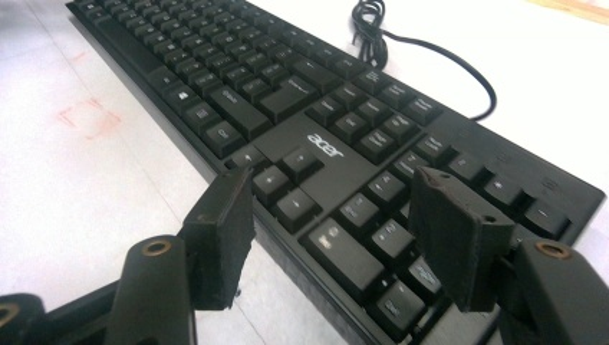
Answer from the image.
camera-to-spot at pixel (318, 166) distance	0.161m
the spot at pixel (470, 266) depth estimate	0.072m
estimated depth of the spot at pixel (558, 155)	0.184m
